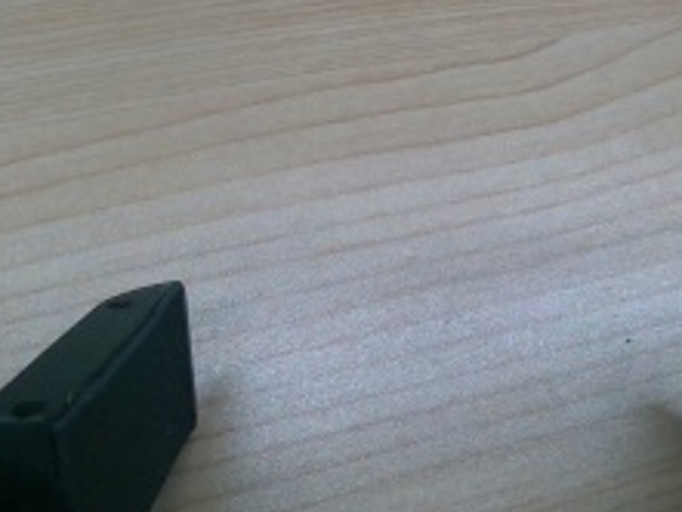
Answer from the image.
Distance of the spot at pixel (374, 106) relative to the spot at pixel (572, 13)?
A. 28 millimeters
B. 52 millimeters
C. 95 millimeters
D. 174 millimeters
B.
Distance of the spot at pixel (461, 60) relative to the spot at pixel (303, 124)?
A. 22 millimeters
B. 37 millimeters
B.
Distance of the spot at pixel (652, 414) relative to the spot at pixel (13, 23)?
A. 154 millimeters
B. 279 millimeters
A.
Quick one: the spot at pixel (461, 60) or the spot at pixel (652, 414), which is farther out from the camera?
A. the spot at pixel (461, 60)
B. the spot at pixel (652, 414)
A.
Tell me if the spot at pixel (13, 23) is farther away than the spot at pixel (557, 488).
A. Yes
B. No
A.
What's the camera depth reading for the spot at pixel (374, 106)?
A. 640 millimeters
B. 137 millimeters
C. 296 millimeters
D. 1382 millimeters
B.
